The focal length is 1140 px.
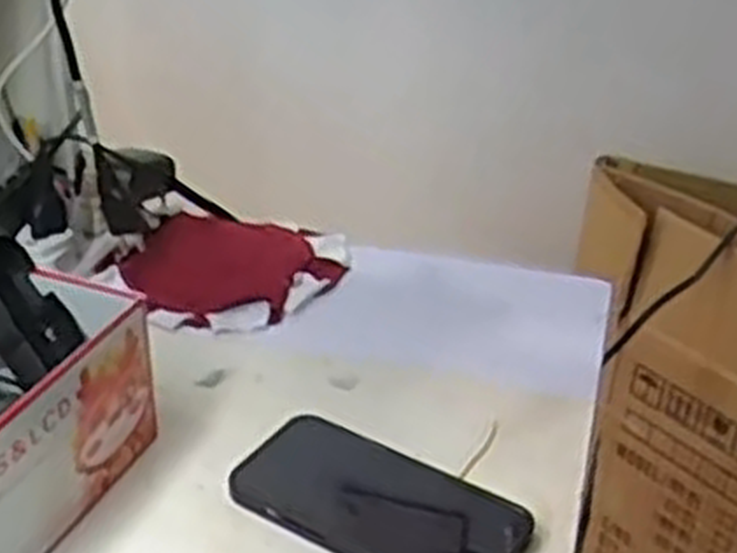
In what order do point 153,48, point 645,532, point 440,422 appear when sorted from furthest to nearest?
point 153,48 > point 645,532 > point 440,422

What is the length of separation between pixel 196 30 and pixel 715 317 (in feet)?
2.62

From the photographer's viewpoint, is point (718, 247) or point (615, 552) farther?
point (615, 552)

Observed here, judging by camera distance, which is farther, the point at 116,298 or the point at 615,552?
the point at 615,552

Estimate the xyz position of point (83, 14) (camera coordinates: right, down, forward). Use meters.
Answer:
(-0.408, -0.374, 1.614)

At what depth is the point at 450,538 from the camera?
574 mm

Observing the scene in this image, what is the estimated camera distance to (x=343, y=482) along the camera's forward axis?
603mm

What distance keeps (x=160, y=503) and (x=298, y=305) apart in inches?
8.16

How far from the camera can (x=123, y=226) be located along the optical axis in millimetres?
776

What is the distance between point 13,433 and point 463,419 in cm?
27.2

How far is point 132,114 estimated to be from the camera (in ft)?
5.97

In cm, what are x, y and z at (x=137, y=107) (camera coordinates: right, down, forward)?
(-36.7, -26.9, 180.0)

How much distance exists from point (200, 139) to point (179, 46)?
255 millimetres

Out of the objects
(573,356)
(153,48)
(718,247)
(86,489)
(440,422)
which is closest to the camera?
(86,489)

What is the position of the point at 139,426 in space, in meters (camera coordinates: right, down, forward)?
(-0.128, 0.084, 0.627)

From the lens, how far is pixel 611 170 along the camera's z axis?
1.36 m

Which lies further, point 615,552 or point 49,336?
point 615,552

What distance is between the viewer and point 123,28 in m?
1.63

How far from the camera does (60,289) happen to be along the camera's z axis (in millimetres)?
630

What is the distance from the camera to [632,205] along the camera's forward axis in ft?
4.40

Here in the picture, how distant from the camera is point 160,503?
0.60 meters

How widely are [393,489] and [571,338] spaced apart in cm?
20.2

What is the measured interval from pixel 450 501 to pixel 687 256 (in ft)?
2.63
